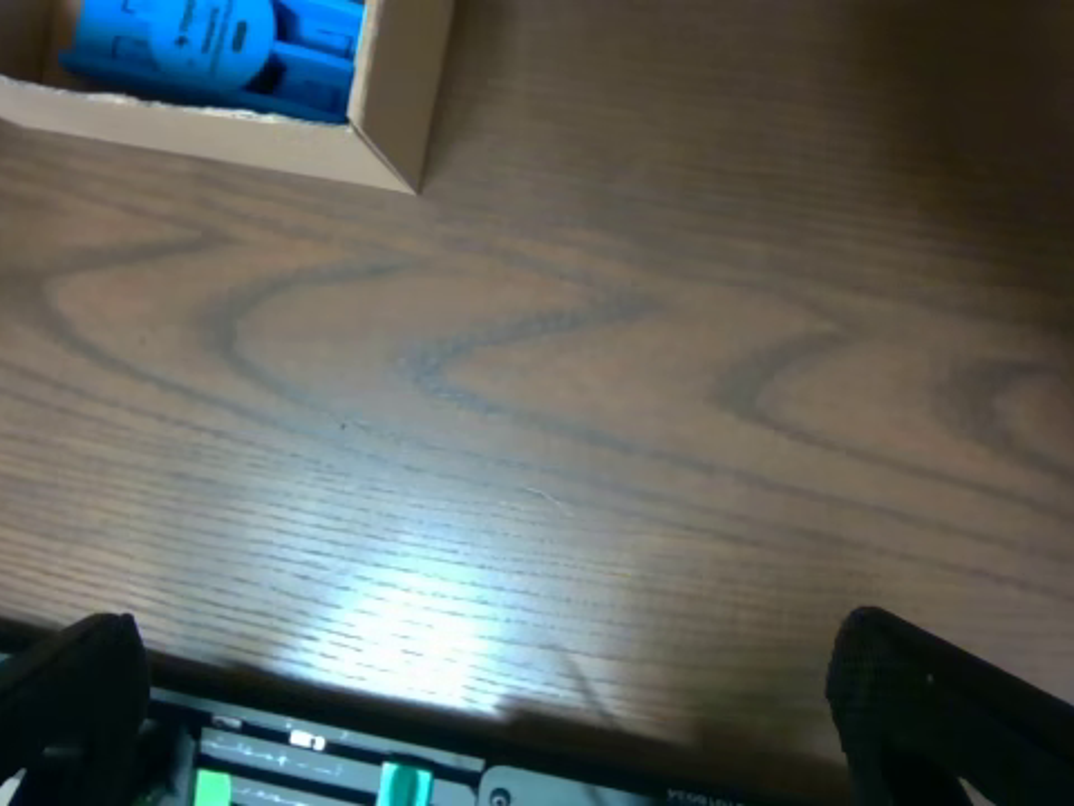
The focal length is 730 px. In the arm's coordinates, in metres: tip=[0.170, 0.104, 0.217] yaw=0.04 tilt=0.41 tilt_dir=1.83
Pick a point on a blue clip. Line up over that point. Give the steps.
Blue clip: pixel (247, 54)
Spot straight below the gripper: (532, 464)
Error right in the image ≈ -0.117 m
Error up in the image ≈ 0.171 m
Image right, in the arm's axes = (cos(yaw), sin(yaw)) = (cos(0.04), sin(0.04)) = (0.999, 0.040)
Image up, in the arm's axes = (-sin(yaw), cos(yaw)) = (-0.040, 0.999)
Move = error right × image right + error up × image up = -0.117 × (0.999, 0.040) + 0.171 × (-0.040, 0.999) = (-0.124, 0.166) m
Target = tip + move = (0.170, 0.104) + (-0.124, 0.166) = (0.046, 0.270) m
Distance to move = √((-0.124)² + 0.166²) = 0.207 m
Lined up before moving (within 0.02 m)? 0.207 ≥ 0.02, so no
